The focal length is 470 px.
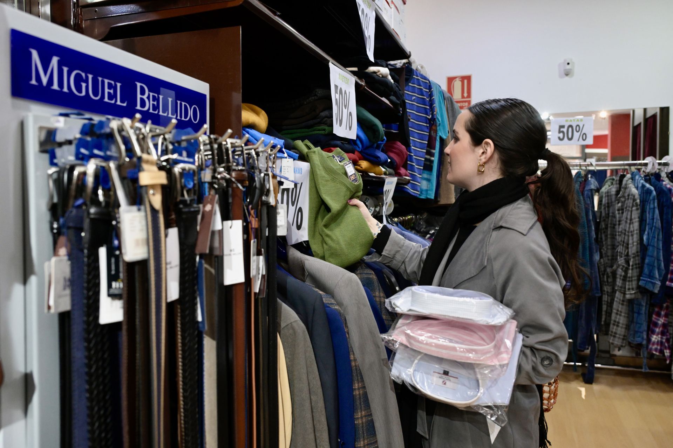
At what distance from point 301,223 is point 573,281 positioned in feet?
3.03

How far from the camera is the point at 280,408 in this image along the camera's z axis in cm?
109

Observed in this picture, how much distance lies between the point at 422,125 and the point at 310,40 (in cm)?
103

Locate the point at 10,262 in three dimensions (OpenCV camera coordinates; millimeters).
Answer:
(-461, 54, 663)

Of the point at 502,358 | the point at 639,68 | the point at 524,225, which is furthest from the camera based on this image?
the point at 639,68

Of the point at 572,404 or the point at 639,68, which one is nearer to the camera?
the point at 572,404

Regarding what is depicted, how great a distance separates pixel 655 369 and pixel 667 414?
898 millimetres

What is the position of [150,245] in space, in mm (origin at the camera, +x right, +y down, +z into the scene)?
(-262, 30, 662)

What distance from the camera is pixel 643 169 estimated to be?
4.07 m

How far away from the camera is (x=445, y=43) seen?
16.3 feet

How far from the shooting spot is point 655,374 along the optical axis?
14.0 ft

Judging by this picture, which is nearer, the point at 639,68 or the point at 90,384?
the point at 90,384

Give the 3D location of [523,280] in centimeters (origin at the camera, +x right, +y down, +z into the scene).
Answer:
(53, 16, 132)

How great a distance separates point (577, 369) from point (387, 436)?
389cm

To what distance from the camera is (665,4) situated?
4.35 m

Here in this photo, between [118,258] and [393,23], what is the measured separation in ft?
7.23

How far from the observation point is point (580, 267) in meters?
1.60

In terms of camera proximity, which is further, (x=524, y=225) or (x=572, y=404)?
(x=572, y=404)

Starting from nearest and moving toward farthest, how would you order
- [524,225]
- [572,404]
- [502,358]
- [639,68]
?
1. [502,358]
2. [524,225]
3. [572,404]
4. [639,68]

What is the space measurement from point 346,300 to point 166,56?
79cm

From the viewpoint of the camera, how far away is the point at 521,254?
4.45ft

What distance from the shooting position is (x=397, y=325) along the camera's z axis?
1271 mm

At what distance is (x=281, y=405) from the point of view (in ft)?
3.56
